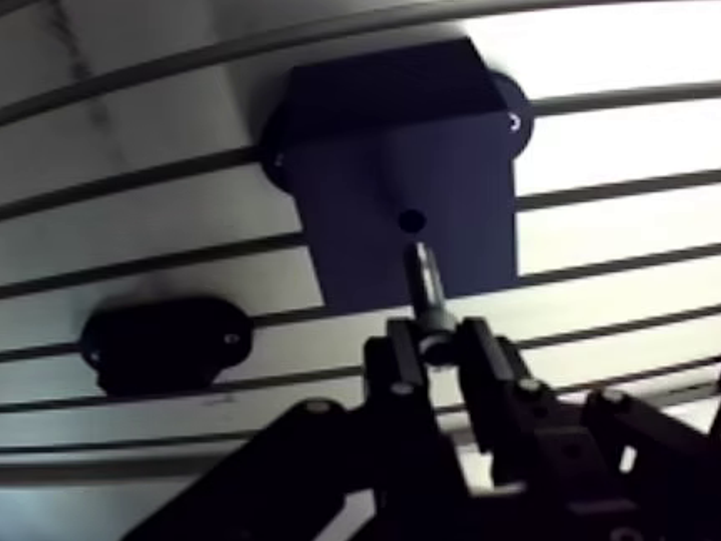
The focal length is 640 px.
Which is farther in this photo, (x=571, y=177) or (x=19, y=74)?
(x=571, y=177)

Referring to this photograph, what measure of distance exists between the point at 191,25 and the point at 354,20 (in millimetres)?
66

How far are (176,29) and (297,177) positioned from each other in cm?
9.2

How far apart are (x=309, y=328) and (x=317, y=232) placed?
13.8cm

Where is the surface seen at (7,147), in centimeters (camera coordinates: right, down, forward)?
(-16.6, -5.9, 26.6)

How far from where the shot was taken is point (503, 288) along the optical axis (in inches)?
9.44

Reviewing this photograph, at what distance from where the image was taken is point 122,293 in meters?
0.329

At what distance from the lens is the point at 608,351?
37.3 cm

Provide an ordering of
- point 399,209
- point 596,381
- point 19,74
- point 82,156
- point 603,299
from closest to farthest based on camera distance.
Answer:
point 399,209 < point 19,74 < point 82,156 < point 603,299 < point 596,381

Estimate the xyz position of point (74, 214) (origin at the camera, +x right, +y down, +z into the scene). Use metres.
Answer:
(-0.141, -0.028, 0.295)

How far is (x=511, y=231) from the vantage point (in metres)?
0.224

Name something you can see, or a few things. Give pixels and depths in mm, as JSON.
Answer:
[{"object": "bolt", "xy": [426, 283], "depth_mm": 192}]

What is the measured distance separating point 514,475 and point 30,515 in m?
0.497

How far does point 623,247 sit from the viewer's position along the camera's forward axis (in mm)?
321

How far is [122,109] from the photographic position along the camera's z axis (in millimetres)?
261

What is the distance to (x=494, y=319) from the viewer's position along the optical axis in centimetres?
35.1

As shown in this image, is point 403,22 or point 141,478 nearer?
point 403,22

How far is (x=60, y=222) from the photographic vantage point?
0.297 metres
